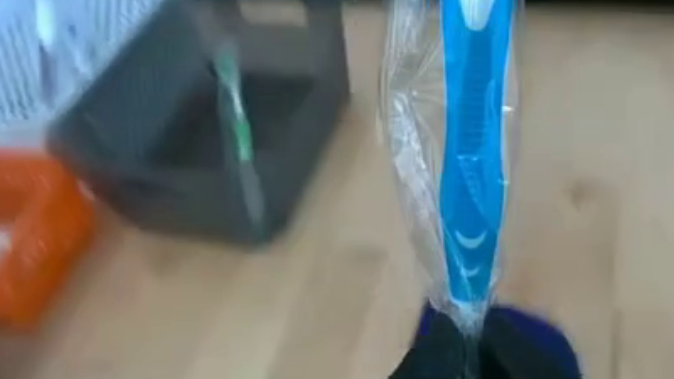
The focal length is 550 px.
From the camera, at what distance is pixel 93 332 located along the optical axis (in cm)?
35.6

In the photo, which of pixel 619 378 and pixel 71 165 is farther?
pixel 71 165

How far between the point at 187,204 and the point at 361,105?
6.52 inches

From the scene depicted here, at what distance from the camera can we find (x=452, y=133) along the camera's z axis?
0.313 ft

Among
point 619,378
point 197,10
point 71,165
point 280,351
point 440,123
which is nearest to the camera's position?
point 440,123

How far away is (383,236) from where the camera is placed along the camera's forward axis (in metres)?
0.355

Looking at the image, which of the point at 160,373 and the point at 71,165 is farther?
the point at 71,165

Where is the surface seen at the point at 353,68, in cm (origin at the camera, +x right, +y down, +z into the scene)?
(1.6, -10.3, 48.0)

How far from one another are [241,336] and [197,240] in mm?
86

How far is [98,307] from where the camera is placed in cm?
36.9

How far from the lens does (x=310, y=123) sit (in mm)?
383

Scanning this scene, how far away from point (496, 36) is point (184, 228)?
31.3cm

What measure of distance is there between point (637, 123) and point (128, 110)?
14.30 inches

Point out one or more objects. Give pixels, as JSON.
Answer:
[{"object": "clear wrapper", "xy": [465, 132]}]

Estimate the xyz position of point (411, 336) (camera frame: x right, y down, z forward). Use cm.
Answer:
(4.3, 8.3, 30.3)

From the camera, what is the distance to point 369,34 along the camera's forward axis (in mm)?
508

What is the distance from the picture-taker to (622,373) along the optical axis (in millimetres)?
259

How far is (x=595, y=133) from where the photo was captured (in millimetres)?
373
